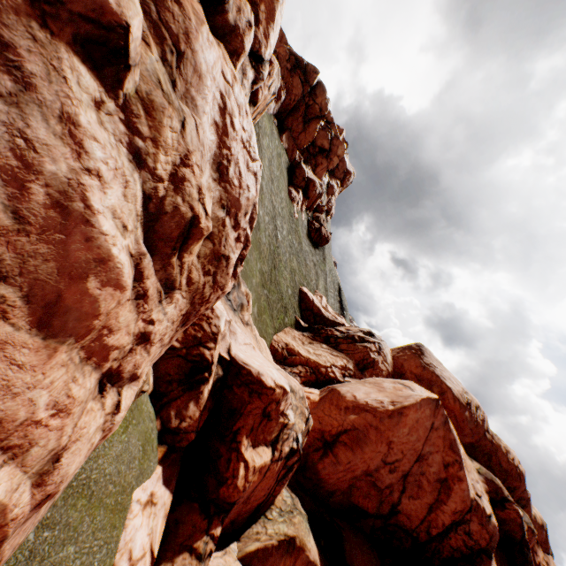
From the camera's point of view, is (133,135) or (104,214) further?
(133,135)

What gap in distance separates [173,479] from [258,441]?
12.2ft

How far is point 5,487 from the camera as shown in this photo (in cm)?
271

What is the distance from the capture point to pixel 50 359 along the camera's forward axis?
9.04 feet

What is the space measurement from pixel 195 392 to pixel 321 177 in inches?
2671

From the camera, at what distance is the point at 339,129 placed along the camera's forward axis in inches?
2827

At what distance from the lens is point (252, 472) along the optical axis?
36.7 feet

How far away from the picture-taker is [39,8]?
2059 mm

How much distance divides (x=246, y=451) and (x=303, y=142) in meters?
56.0

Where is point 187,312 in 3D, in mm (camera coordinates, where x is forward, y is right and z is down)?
(5074, -1720, 531)

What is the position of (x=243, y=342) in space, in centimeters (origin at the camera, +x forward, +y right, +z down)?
(1430, -199, 302)

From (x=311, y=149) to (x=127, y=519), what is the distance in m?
67.9

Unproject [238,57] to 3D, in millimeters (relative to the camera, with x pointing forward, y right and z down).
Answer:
(5301, -837, -4216)

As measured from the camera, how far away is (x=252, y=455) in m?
11.3

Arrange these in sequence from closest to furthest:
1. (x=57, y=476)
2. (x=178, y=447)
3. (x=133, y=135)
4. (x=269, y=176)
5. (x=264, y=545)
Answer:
(x=133, y=135) → (x=57, y=476) → (x=178, y=447) → (x=264, y=545) → (x=269, y=176)

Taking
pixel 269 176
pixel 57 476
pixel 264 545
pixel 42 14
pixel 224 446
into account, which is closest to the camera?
pixel 42 14

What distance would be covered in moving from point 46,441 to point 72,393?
0.50 metres

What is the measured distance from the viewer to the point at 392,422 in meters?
20.6

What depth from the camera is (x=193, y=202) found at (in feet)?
12.9

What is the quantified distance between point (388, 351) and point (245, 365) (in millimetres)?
30842

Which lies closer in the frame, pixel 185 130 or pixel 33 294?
pixel 33 294

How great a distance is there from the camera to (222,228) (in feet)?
16.8

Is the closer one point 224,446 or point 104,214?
point 104,214
